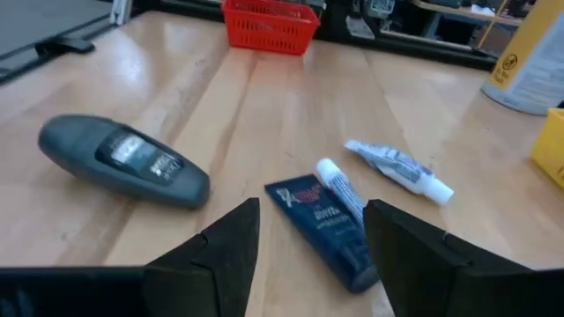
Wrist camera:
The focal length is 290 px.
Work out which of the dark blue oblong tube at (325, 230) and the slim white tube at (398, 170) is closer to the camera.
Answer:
The dark blue oblong tube is closer.
